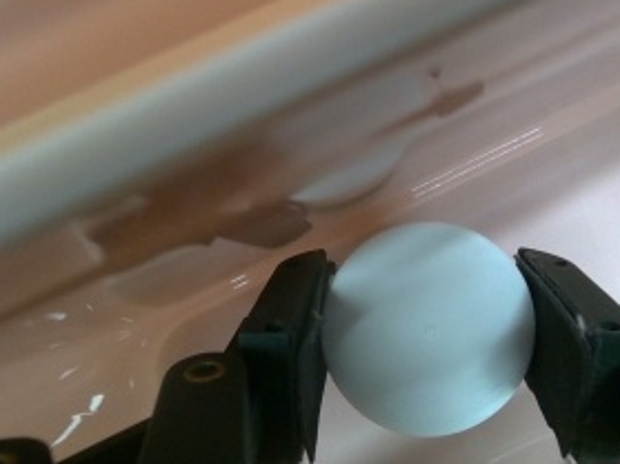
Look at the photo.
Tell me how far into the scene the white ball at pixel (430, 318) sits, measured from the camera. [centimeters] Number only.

8.7

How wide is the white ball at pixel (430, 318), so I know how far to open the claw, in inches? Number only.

1.6

